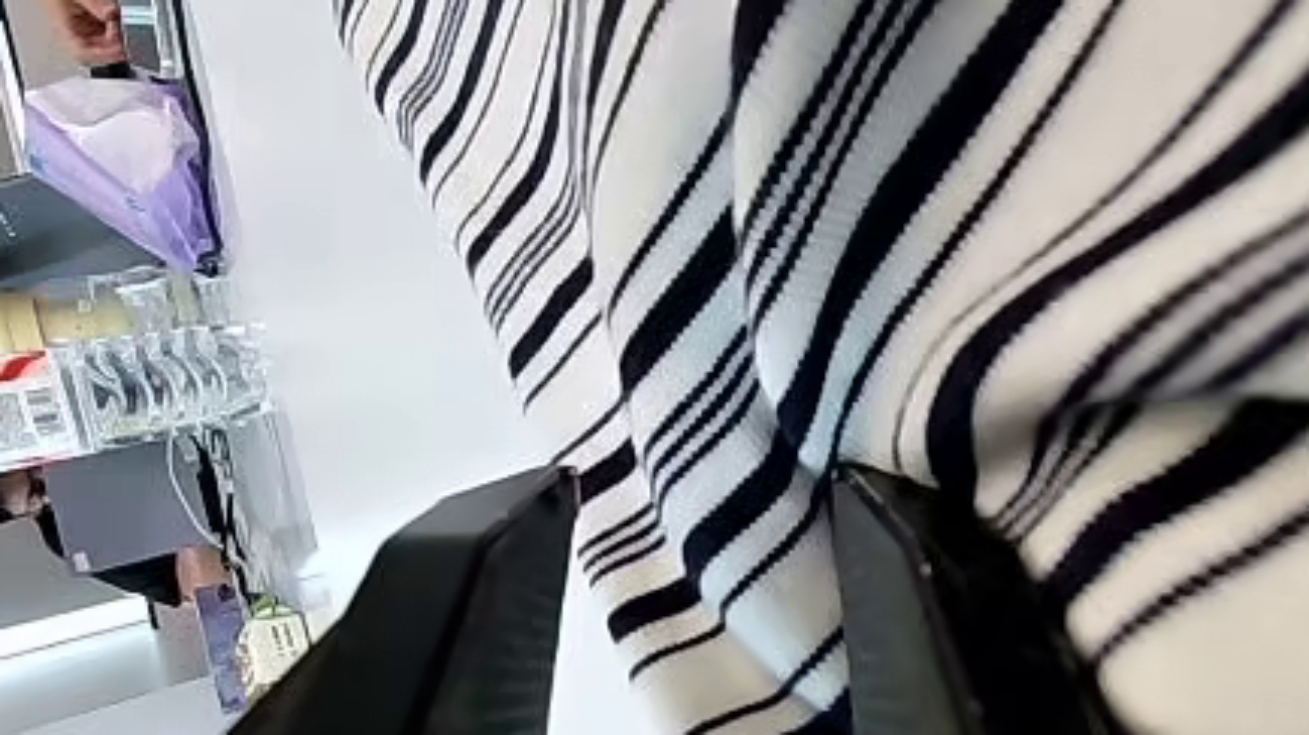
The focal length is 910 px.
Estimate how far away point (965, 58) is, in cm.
6.9
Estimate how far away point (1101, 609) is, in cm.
6.3
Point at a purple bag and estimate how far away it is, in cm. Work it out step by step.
Pixel: (119, 161)
Edge pixels: (116, 81), (122, 235)
Size in the image = √((122 - 116)² + (235 - 81)²) = 154 px
Actual size ≈ 9.8 cm
Distance = focal length × actual size / size in the image = 910 × 9.8 / 154 = 57.9 cm
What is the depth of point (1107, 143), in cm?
6.2
